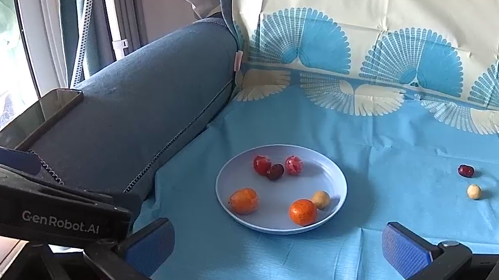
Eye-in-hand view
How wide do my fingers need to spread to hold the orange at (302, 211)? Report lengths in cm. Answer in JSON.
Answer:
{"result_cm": 3.8}
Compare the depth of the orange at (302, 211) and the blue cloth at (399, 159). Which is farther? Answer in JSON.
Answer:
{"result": "blue cloth"}
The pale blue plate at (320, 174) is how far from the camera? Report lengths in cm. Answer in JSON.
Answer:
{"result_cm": 52.7}
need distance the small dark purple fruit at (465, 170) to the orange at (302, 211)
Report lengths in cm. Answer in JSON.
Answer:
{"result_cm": 32.6}
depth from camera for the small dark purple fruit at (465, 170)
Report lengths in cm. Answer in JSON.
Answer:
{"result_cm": 51.7}
